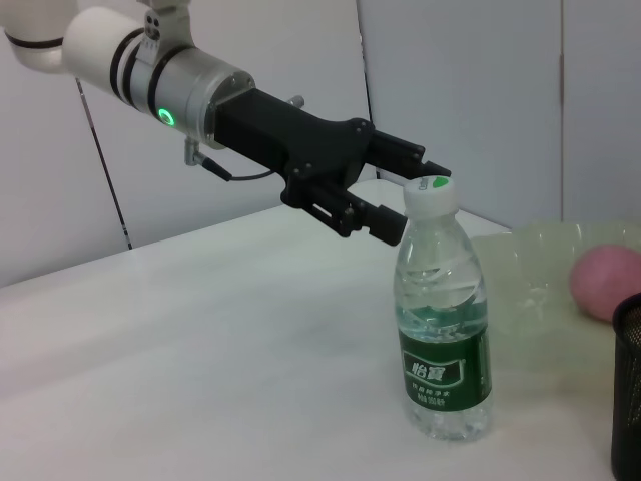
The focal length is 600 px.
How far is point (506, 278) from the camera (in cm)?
57.3
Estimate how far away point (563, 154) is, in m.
0.616
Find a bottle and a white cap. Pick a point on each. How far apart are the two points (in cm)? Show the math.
Bottle: pixel (439, 286), depth: about 37.6 cm
White cap: pixel (431, 195), depth: about 36.0 cm
Gap across the image: about 5.5 cm
Depth gap = 37.6 - 36.0 = 1.6 cm
Total distance = sqrt(gap across the image^2 + depth gap^2) = sqrt(5.5^2 + 1.6^2) = 5.7 cm
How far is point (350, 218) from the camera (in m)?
0.388
